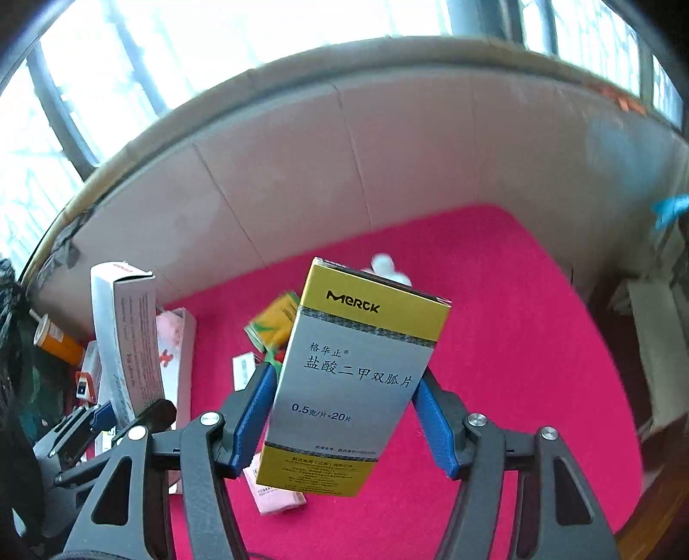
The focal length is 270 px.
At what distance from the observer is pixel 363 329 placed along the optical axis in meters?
0.095

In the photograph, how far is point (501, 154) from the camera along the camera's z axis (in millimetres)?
349

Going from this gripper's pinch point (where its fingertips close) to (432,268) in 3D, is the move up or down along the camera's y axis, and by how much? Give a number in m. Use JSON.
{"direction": "up", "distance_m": 0.079}

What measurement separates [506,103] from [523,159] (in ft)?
0.403

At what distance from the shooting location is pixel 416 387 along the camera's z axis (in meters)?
0.103

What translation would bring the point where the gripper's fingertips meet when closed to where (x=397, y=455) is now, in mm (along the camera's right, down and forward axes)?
(61, 138, 121)

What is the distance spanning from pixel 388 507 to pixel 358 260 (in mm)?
351

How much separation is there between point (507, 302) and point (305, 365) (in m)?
0.326

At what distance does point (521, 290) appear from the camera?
31.5cm

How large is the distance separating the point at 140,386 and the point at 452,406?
0.185 meters

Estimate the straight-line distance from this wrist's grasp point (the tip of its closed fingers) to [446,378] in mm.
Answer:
207

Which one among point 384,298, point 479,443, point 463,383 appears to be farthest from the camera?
point 463,383

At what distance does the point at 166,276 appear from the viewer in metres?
0.436

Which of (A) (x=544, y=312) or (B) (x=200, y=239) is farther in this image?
(B) (x=200, y=239)

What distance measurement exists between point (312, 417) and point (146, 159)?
0.433 metres

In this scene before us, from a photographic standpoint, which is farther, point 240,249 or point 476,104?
point 240,249

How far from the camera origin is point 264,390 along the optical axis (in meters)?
0.099

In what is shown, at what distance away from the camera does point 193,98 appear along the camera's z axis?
0.826ft

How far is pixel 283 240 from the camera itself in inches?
17.05

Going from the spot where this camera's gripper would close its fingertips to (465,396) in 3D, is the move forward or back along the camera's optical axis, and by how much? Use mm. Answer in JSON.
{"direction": "forward", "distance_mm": 138}

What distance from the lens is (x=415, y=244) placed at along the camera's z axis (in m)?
0.411

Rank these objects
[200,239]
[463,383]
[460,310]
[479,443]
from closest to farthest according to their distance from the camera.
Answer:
1. [479,443]
2. [463,383]
3. [460,310]
4. [200,239]

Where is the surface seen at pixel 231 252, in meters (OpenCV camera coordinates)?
(-0.188, -0.077, 0.429)

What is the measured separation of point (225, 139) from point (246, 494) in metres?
0.462

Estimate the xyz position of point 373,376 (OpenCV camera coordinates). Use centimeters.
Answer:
(1.3, 3.1, 9.9)

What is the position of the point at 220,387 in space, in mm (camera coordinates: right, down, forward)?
(-179, 136, 352)
